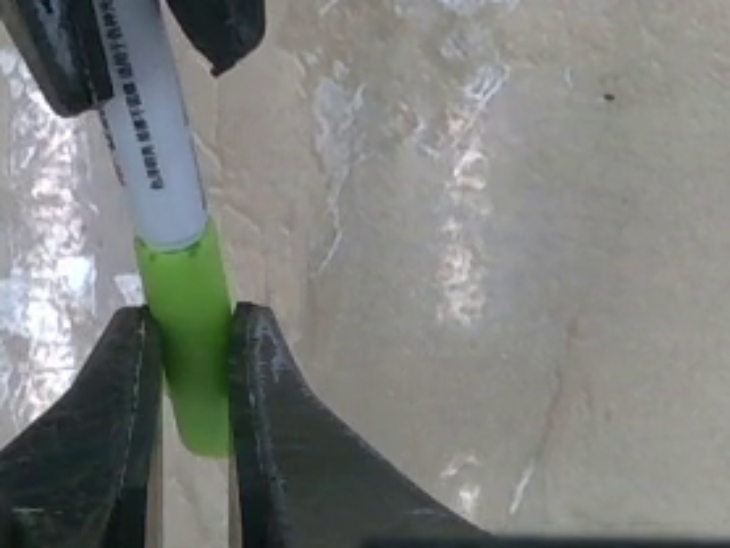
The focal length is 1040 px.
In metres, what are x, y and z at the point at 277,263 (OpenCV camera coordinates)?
(-0.020, -0.003, 0.236)

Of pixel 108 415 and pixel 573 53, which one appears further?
pixel 573 53

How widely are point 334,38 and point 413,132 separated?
2.8cm

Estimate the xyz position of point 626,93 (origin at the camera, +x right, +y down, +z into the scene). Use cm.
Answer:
(5.7, -4.0, 23.6)

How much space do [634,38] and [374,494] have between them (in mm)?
177

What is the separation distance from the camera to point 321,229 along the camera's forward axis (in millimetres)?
235

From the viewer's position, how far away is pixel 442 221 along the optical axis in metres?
0.237

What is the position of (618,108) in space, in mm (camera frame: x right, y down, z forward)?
(55, -37, 236)

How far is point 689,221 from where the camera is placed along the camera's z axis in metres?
0.239

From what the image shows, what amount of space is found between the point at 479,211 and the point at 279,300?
1.93 inches

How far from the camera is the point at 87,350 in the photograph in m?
0.235

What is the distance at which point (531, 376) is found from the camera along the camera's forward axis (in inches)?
9.48

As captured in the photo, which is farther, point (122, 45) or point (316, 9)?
point (316, 9)

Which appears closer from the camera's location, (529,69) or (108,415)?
(108,415)

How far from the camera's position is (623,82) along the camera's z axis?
0.774ft

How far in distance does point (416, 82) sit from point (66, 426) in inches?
6.16

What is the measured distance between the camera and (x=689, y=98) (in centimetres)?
23.7

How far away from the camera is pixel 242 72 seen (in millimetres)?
231

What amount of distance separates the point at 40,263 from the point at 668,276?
0.463ft

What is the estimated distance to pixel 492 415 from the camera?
241 millimetres

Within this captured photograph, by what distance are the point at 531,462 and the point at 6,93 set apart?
14.6cm
